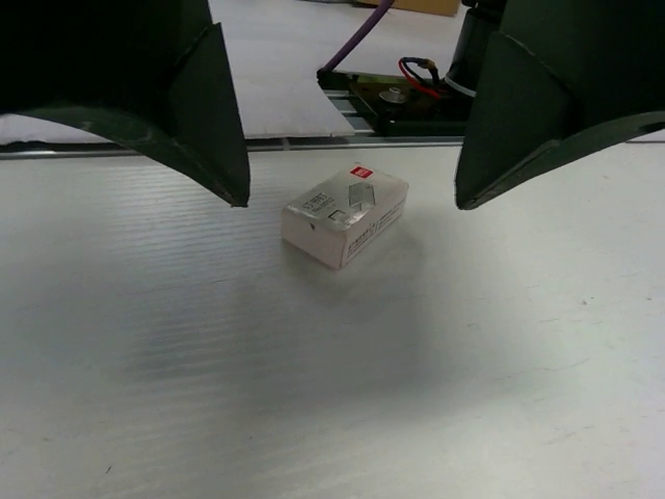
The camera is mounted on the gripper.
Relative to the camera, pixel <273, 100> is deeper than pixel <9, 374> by 153 millimetres.
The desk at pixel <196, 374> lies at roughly 116 millimetres from the camera.
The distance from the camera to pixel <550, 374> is 134 millimetres.
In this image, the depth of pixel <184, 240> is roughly 158 millimetres.
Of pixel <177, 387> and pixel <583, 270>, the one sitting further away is pixel <583, 270>.
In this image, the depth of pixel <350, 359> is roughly 128 millimetres.
